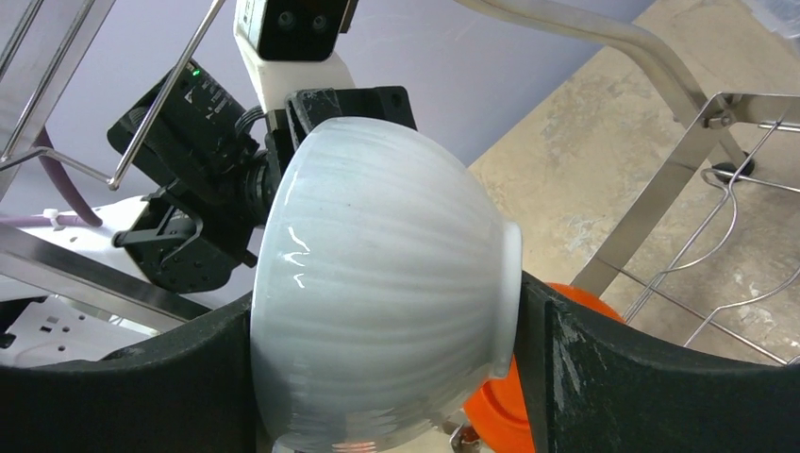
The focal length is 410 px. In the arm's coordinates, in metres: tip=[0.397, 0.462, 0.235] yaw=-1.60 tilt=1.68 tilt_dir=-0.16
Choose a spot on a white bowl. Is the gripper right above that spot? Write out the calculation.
White bowl: pixel (390, 273)
Going straight down, the gripper lands at: (666, 436)
Error right in the image ≈ 0.028 m, after correcting for the viewing angle (in raw pixels, the point is left of the landing spot)
Error up in the image ≈ -0.036 m, after correcting for the viewing angle (in raw pixels, the point is above the landing spot)
Image right, in the arm's axes = (cos(yaw), sin(yaw)) = (cos(-1.60), sin(-1.60)) = (-0.029, -1.000)
Image up, in the arm's axes = (-sin(yaw), cos(yaw)) = (1.000, -0.029)
Move = error right × image right + error up × image up = 0.028 × (-0.029, -1.000) + (-0.036) × (1.000, -0.029) = (-0.037, -0.027) m
Target = tip + move = (0.397, 0.462) + (-0.037, -0.027) = (0.360, 0.435) m
Distance to move = √((-0.037)² + (-0.027)²) = 0.046 m
Lined up (within 0.02 m)? 0.046 ≥ 0.02, so no
